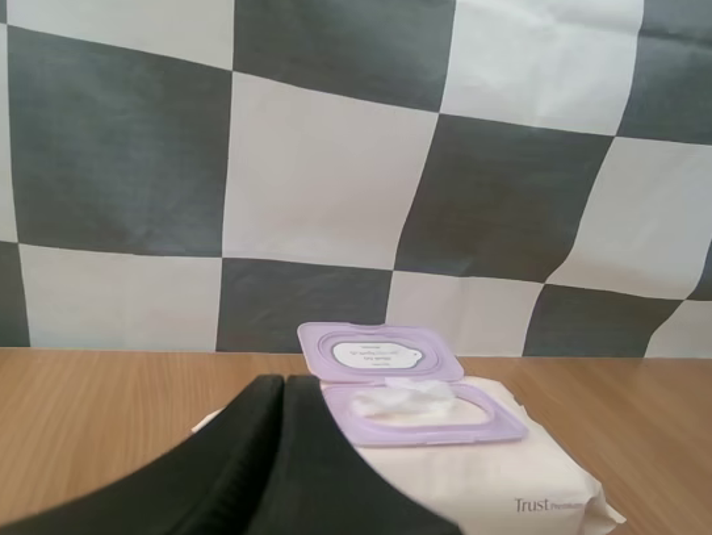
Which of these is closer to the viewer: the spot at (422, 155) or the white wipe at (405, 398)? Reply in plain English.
I'd say the white wipe at (405, 398).
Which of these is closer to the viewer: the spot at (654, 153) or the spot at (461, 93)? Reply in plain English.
I'd say the spot at (461, 93).
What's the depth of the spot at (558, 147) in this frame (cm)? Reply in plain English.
Roughly 41.7 centimetres from the viewpoint.
